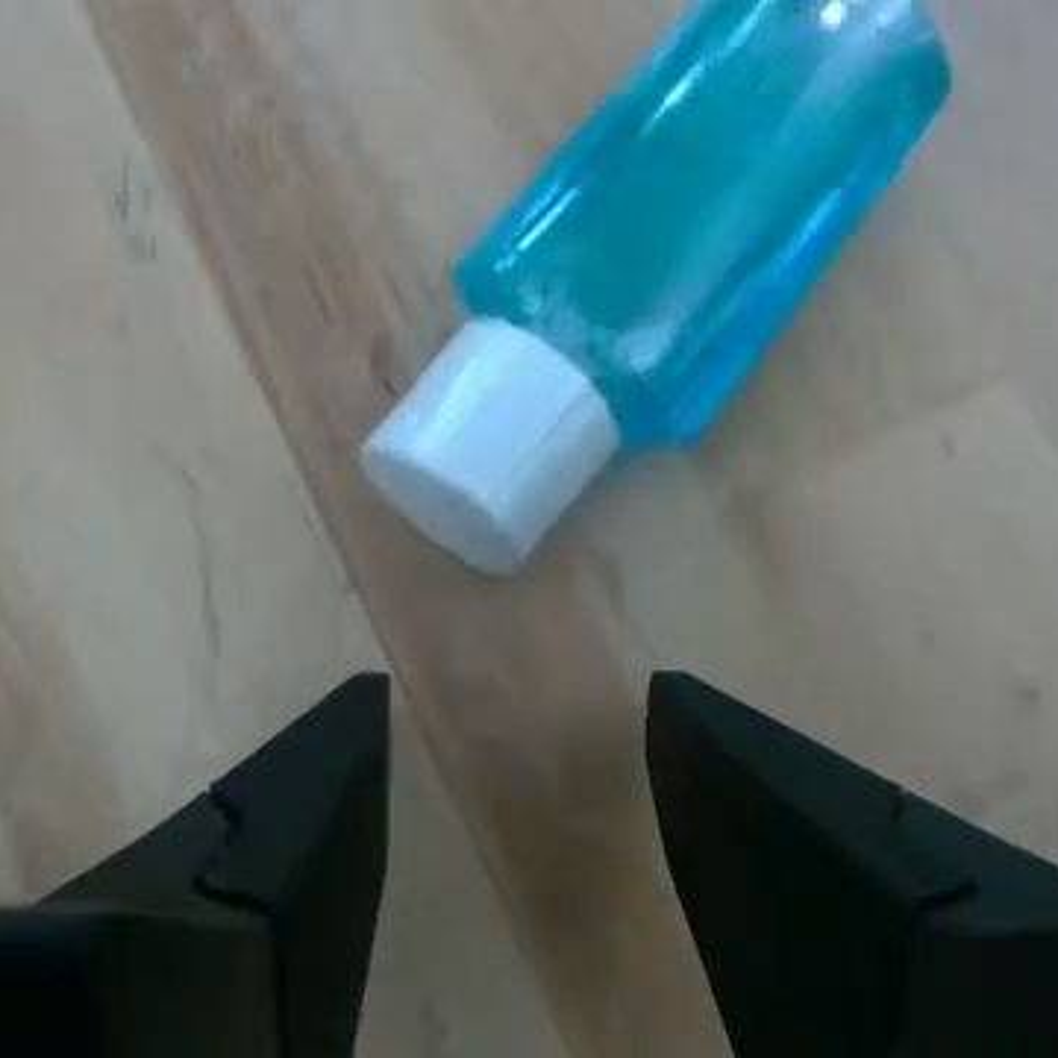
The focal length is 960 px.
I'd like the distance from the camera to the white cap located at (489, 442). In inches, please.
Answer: Somewhere near 3.9 in.
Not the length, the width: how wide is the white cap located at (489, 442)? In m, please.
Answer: I'd estimate 0.021 m.
